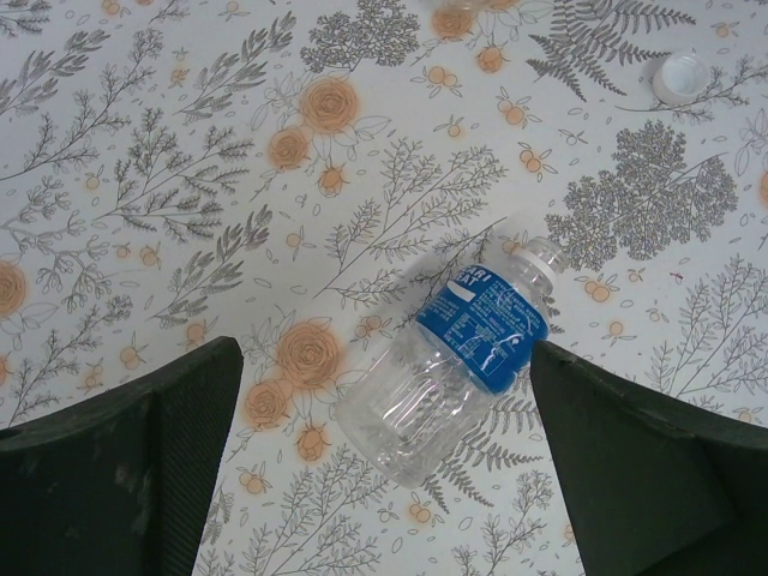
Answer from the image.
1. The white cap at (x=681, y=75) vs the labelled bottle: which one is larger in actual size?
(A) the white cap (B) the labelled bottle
B
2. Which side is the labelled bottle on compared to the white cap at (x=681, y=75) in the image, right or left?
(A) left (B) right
A
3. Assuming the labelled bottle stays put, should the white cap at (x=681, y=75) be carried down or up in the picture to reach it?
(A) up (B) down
B
